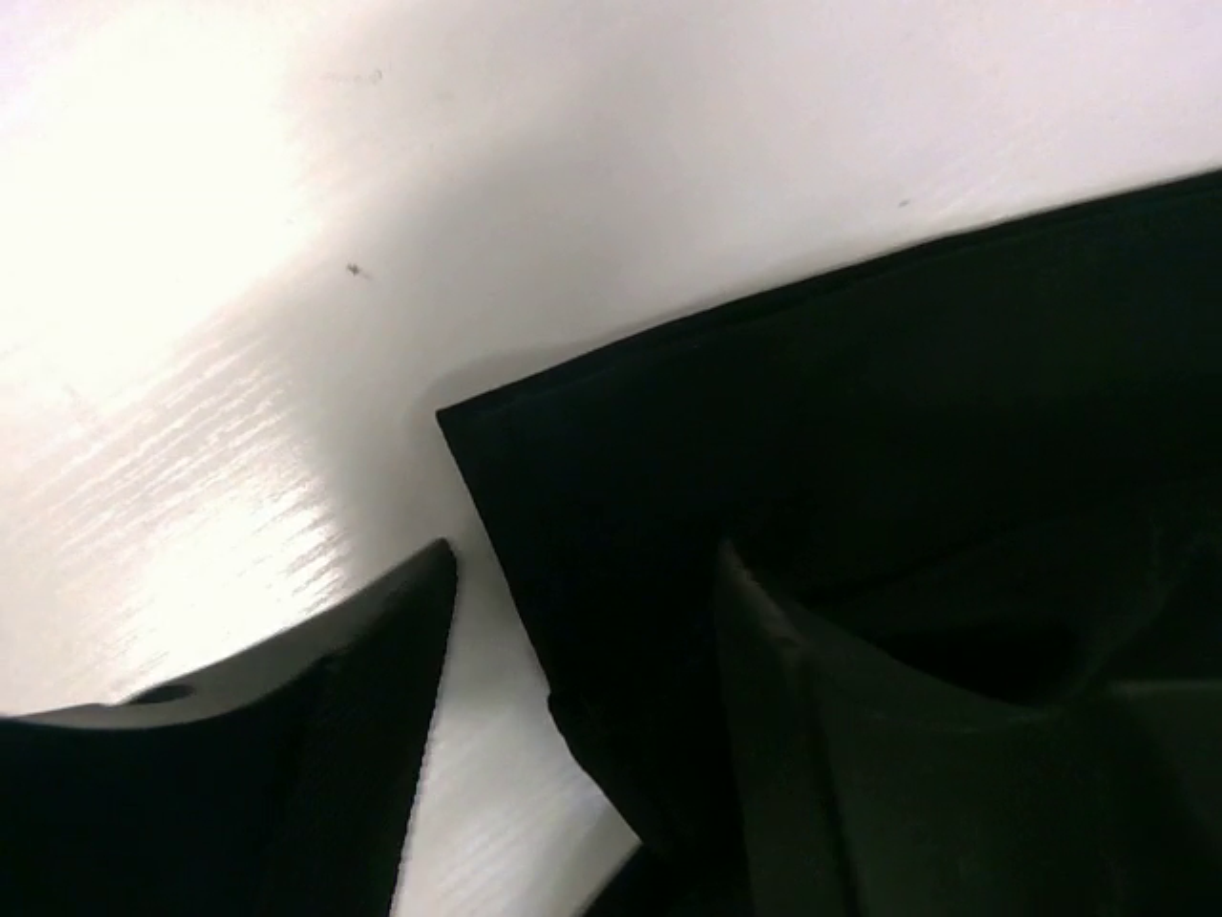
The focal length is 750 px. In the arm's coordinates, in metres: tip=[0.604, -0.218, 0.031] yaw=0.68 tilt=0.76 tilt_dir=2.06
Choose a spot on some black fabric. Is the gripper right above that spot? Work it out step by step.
Black fabric: pixel (871, 419)
Where the gripper would land: (579, 546)
Offset right in the picture: about 0.061 m
Offset up in the picture: about 0.026 m
Picture right, in the arm's axes = (cos(yaw), sin(yaw)) = (cos(0.68), sin(0.68)) = (0.778, 0.629)
Picture up, in the arm's axes = (-sin(yaw), cos(yaw)) = (-0.629, 0.778)
Move = offset right * picture right + offset up * picture up = 0.061 * (0.778, 0.629) + 0.026 * (-0.629, 0.778) = (0.031, 0.059) m
New position = tip + move = (0.604, -0.218) + (0.031, 0.059) = (0.635, -0.159) m
Length of the move = sqrt(0.031^2 + 0.059^2) = 0.067 m
Lined up (within 0.02 m)? 0.067 >= 0.02, so no
